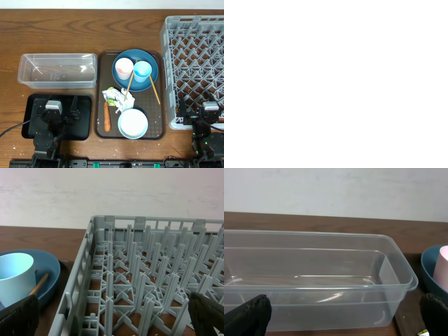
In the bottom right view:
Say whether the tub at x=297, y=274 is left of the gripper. yes
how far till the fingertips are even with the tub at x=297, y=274 20 centimetres
